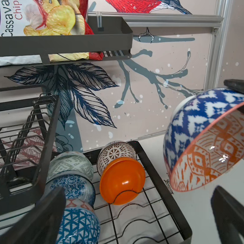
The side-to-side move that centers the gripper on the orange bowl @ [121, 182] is 4 centimeters to the left.
